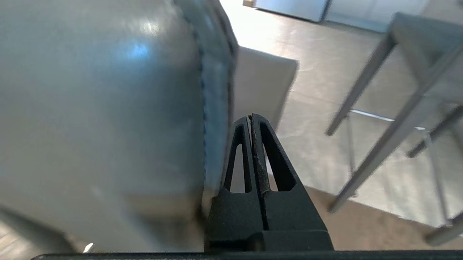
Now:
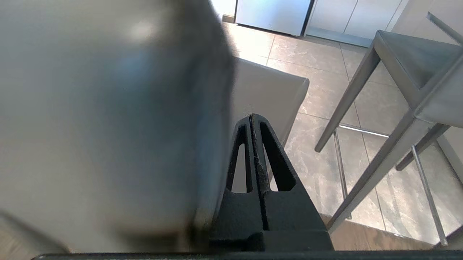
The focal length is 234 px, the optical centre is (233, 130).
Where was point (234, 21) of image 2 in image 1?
[254, 6]
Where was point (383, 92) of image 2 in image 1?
[402, 81]
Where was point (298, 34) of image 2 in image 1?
[318, 19]
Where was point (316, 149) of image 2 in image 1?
[327, 133]
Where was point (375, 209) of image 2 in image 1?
[382, 192]
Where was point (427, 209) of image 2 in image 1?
[435, 195]
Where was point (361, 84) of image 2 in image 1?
[376, 68]
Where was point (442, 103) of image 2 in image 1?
[449, 81]
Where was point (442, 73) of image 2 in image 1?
[452, 52]
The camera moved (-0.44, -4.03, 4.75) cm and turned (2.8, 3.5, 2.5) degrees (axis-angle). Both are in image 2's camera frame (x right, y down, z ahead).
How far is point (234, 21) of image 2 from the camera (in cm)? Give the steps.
In image 1: (254, 6)
Lens distortion: small
Corrected for the turn = (254, 6) rotated by (-2.8, -3.5, -2.5) degrees = (234, 20)
Disparity in y = 20 - 21 = -1 px, too small to triangulate
Depth by eye ≈ 222.4 cm
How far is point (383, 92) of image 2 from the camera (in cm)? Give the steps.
In image 1: (402, 81)
Lens distortion: small
Corrected for the turn = (402, 81) rotated by (-2.8, -3.5, -2.5) degrees = (378, 88)
Disparity in x = 378 - 383 = -5 px, too small to triangulate
Depth by eye ≈ 166.0 cm
